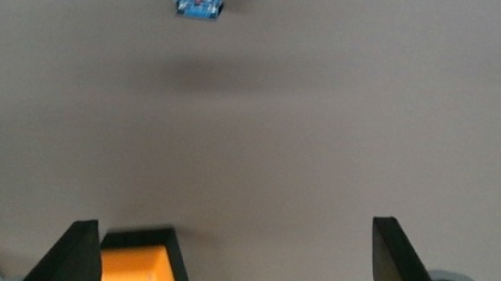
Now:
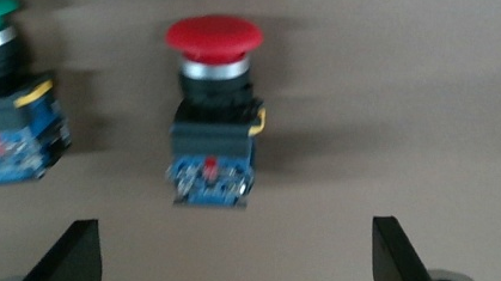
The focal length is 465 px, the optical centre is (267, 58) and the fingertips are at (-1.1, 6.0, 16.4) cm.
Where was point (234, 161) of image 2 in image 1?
out of view
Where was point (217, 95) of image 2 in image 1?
out of view
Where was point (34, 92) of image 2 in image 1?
out of view
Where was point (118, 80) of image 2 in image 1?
out of view
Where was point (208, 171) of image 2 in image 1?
out of view
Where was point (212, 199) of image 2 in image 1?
[197, 13]
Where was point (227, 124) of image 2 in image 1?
out of view
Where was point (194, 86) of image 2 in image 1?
out of view
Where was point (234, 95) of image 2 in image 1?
out of view
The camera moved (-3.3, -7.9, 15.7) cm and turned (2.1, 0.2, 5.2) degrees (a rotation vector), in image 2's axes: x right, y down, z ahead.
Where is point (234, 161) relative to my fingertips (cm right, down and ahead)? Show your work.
Same point in image 1: out of view, so can't triangulate
Estimated depth ~ 19.7 cm
Right of the camera = (x - centre x) * depth / focal length = (234 - 267) * 19.7 / 465 = -1.4 cm
Down from the camera = (y - centre y) * depth / focal length = (161 - 58) * 19.7 / 465 = 4.4 cm
Offset = (right, down, depth) - fingertips = (-1.4, 4.4, 19.7) - (-1.1, 6.0, 16.4) = (-0.3, -1.6, 3.3) cm
Between the fingers? no
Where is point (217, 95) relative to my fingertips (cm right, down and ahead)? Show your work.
Same point in image 1: out of view, so can't triangulate
Estimated depth ~ 19.2 cm
Right of the camera = (x - centre x) * depth / focal length = (217 - 267) * 19.2 / 465 = -2.1 cm
Down from the camera = (y - centre y) * depth / focal length = (95 - 58) * 19.2 / 465 = 1.5 cm
Offset = (right, down, depth) - fingertips = (-2.1, 1.5, 19.2) - (-1.1, 6.0, 16.4) = (-1.0, -4.5, 2.8) cm
Between the fingers? no
